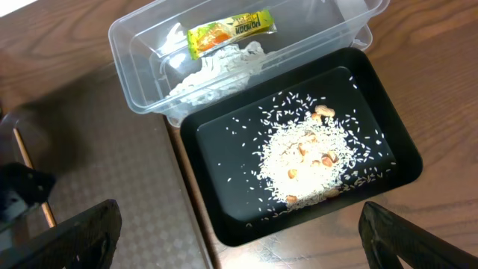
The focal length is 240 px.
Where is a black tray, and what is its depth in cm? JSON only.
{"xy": [329, 78], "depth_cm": 35.6}
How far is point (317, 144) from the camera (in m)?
0.34
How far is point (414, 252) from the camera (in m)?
0.06
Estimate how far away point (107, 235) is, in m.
0.09
